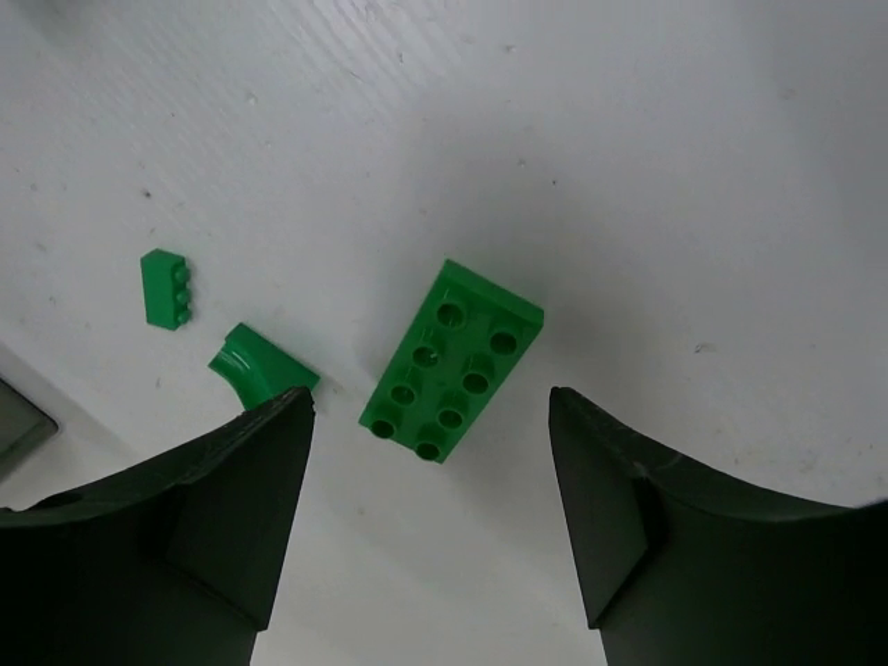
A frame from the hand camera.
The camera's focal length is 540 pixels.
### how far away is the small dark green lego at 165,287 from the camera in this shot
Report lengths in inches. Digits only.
6.4

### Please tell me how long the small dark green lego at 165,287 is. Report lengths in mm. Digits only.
25

